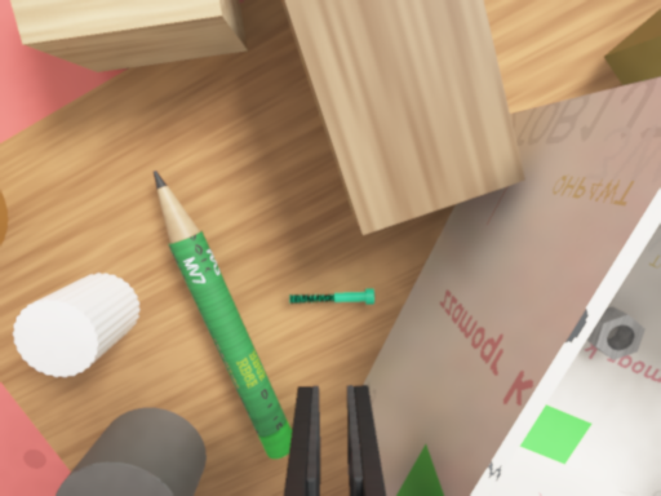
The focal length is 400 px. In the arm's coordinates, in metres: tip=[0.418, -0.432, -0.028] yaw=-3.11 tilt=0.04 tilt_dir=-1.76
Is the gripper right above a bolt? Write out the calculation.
Bolt: at (336, 297)
Going straight down, the gripper lands at: (331, 334)
Gap right in the image: about 0.003 m
Gap up in the image: about 0.018 m
Image right, in the arm's axes = (cos(yaw), sin(yaw)) = (cos(-3.11), sin(-3.11)) = (-1.000, -0.032)
Image up, in the arm's axes = (-sin(yaw), cos(yaw)) = (0.032, -1.000)
Move = gap right * image right + gap up * image up = 0.003 * (-1.000, -0.032) + 0.018 * (0.032, -1.000) = (-0.002, -0.018) m
Target = tip + move = (0.418, -0.432) + (-0.002, -0.018) = (0.416, -0.450) m
Length of the move = sqrt((-0.002)^2 + (-0.018)^2) = 0.018 m
Lined up (within 0.02 m)? 0.018 < 0.02, so yes
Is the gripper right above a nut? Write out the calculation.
Nut: at (622, 336)
Going straight down, the gripper lands at: (331, 334)
Gap right in the image: about 0.112 m
Gap up in the image: about 0.000 m
Image right, in the arm's axes = (cos(yaw), sin(yaw)) = (cos(-3.11), sin(-3.11)) = (-1.000, -0.032)
Image up, in the arm's axes = (-sin(yaw), cos(yaw)) = (0.032, -1.000)
Move = gap right * image right + gap up * image up = 0.112 * (-1.000, -0.032) + 0.000 * (0.032, -1.000) = (-0.112, -0.004) m
Target = tip + move = (0.418, -0.432) + (-0.112, -0.004) = (0.306, -0.436) m
Length of the move = sqrt((-0.112)^2 + (-0.004)^2) = 0.112 m
Lined up (within 0.02 m)? 0.112 >= 0.02, so no
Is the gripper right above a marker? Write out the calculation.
Marker: at (225, 324)
Going straight down, the gripper lands at: (331, 334)
Gap right in the image: about -0.038 m
Gap up in the image: about 0.011 m
Image right, in the arm's axes = (cos(yaw), sin(yaw)) = (cos(-3.11), sin(-3.11)) = (-1.000, -0.032)
Image up, in the arm's axes = (-sin(yaw), cos(yaw)) = (0.032, -1.000)
Move = gap right * image right + gap up * image up = -0.038 * (-1.000, -0.032) + 0.011 * (0.032, -1.000) = (0.038, -0.010) m
Target = tip + move = (0.418, -0.432) + (0.038, -0.010) = (0.456, -0.442) m
Length of the move = sqrt(0.038^2 + (-0.010)^2) = 0.039 m
Lined up (within 0.02 m)? 0.039 >= 0.02, so no
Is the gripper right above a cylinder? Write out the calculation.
Cylinder: at (141, 457)
Going straight down, the gripper lands at: (331, 334)
Gap right in the image: about -0.067 m
Gap up in the image: about -0.032 m
Image right, in the arm's axes = (cos(yaw), sin(yaw)) = (cos(-3.11), sin(-3.11)) = (-1.000, -0.032)
Image up, in the arm's axes = (-sin(yaw), cos(yaw)) = (0.032, -1.000)
Move = gap right * image right + gap up * image up = -0.067 * (-1.000, -0.032) + (-0.032) * (0.032, -1.000) = (0.066, 0.034) m
Target = tip + move = (0.418, -0.432) + (0.066, 0.034) = (0.484, -0.398) m
Length of the move = sqrt(0.066^2 + 0.034^2) = 0.074 m
Lined up (within 0.02 m)? 0.074 >= 0.02, so no
